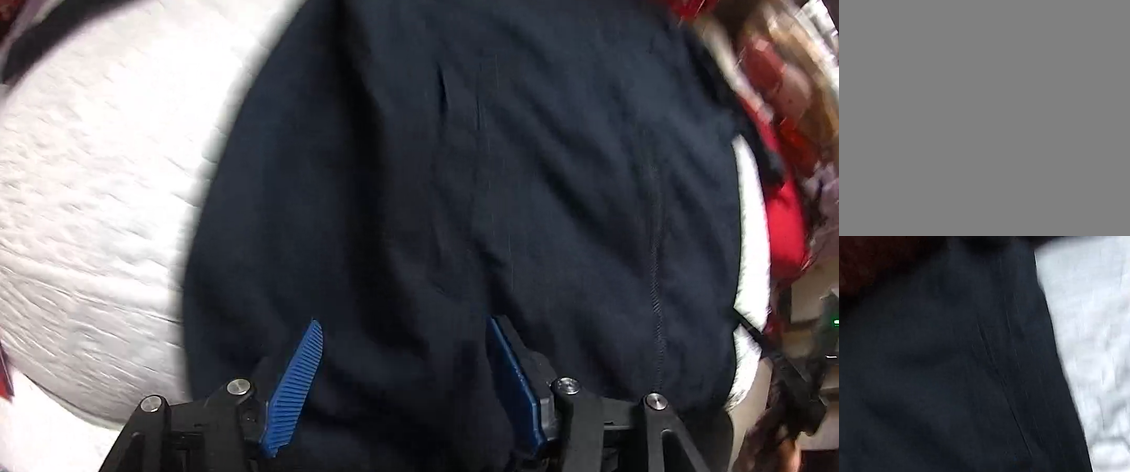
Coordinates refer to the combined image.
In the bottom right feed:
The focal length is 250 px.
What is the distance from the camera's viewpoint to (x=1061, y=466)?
0.482 ft

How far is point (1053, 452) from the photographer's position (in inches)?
6.04

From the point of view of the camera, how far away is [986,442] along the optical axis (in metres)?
0.173

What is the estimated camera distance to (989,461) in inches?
6.53
